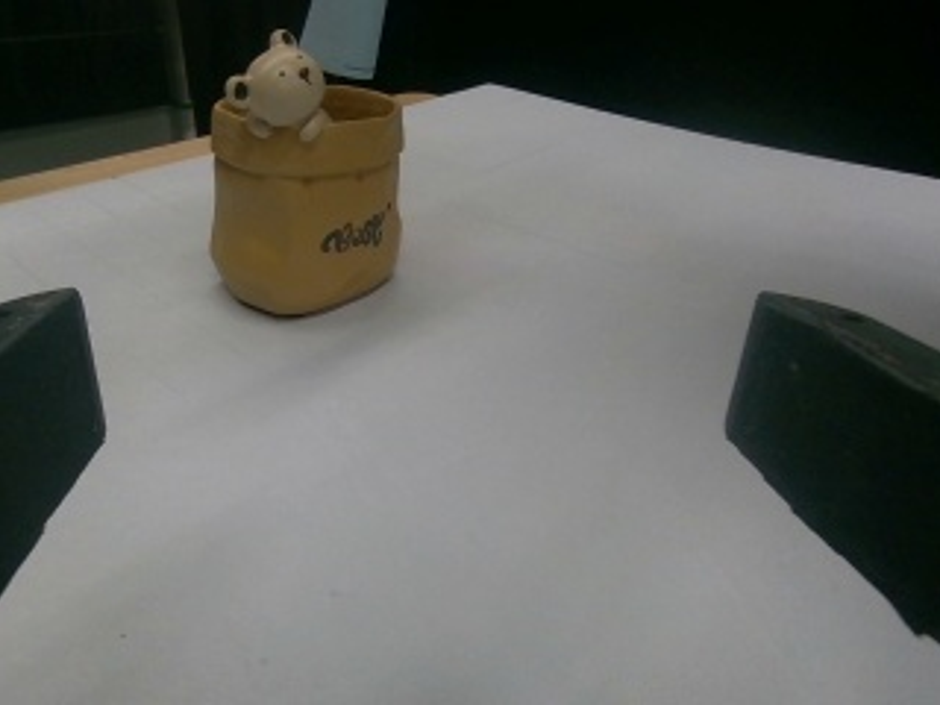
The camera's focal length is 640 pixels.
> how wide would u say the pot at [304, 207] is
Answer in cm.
My estimate is 7.3 cm.
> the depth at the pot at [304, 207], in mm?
241 mm, roughly.
